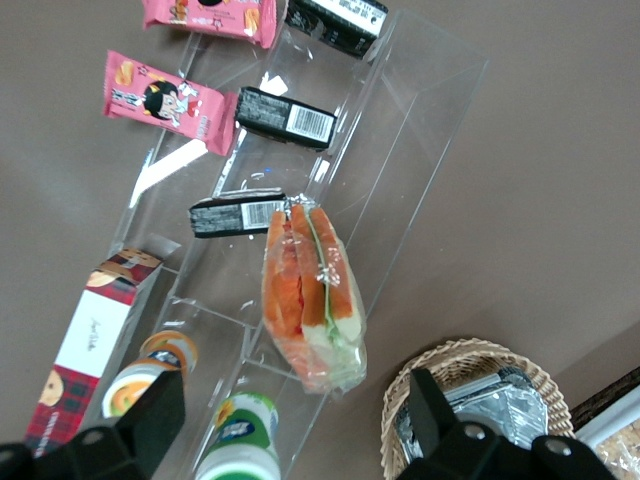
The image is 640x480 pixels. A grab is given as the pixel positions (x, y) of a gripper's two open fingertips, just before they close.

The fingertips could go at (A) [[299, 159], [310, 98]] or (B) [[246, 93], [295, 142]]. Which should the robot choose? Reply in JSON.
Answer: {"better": "A", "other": "finger_hits_object"}

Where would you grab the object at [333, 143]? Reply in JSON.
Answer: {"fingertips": [[280, 155], [298, 92]]}

